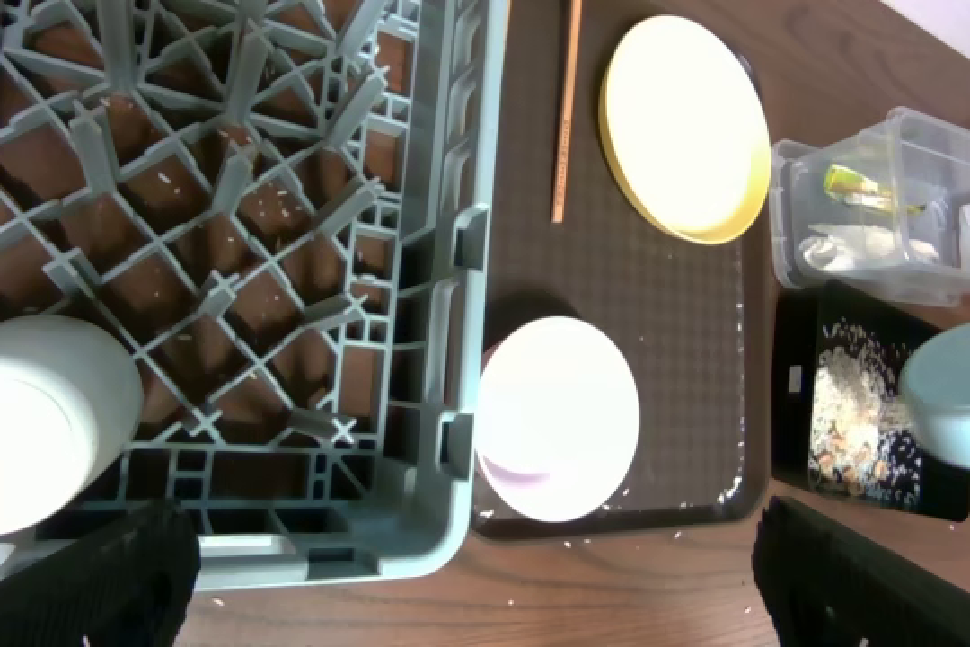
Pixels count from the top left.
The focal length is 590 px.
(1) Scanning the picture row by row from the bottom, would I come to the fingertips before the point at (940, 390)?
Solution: yes
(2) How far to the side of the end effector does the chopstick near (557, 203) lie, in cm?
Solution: right 6.3 centimetres
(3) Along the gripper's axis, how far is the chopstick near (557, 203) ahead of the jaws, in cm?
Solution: ~33.6 centimetres
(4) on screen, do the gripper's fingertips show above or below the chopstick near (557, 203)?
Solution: below
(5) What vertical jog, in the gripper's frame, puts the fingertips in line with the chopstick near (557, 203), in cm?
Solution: down 3.3 centimetres
